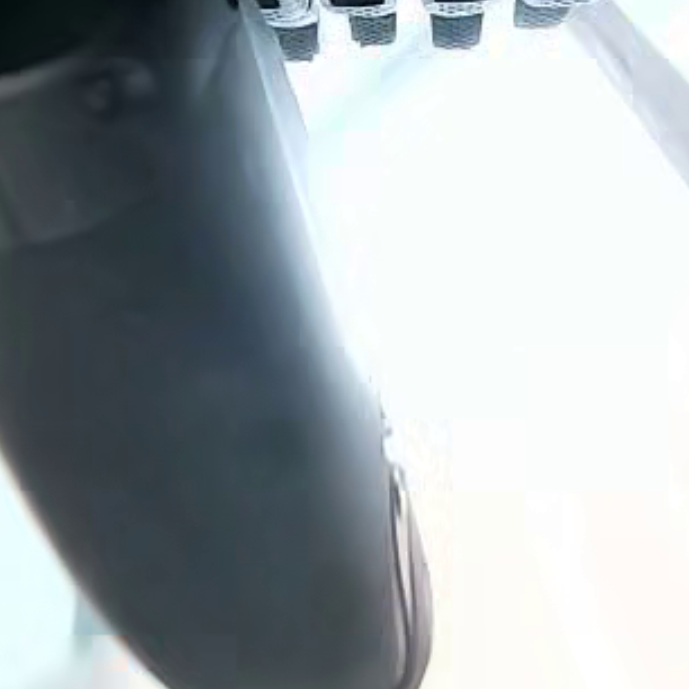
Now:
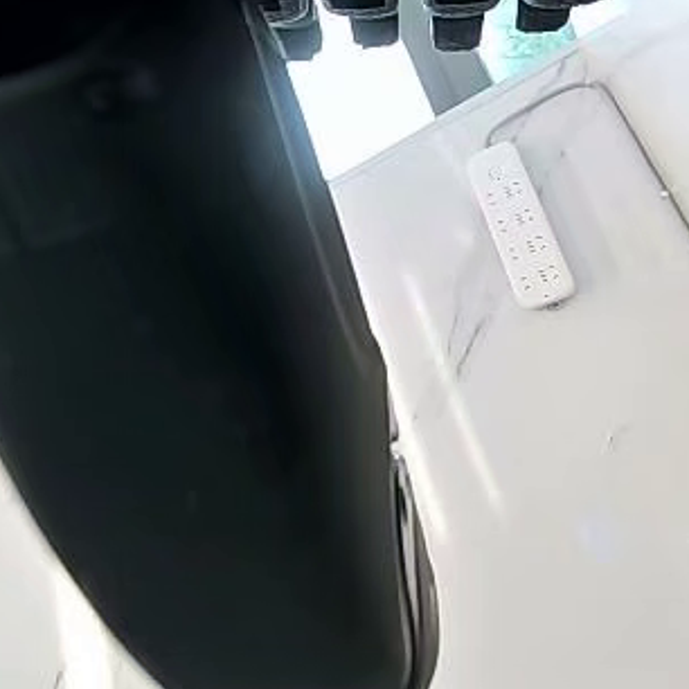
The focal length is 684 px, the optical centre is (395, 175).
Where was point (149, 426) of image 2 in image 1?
on the gripper
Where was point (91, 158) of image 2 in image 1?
on the gripper
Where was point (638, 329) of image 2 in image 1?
out of view
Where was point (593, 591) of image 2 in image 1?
out of view
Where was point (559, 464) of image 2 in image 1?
out of view
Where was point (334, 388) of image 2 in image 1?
on the gripper
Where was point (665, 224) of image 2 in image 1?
out of view
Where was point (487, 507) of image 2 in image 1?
out of view
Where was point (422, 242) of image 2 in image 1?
out of view
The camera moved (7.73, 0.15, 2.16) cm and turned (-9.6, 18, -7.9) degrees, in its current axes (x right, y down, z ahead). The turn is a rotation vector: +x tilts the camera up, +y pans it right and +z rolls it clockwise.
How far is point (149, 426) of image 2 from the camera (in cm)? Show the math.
In image 1: it moves with the camera, so can't triangulate
Estimated depth ≈ 5.6 cm
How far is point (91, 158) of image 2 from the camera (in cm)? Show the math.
In image 1: it moves with the camera, so can't triangulate
Estimated depth ≈ 4.9 cm
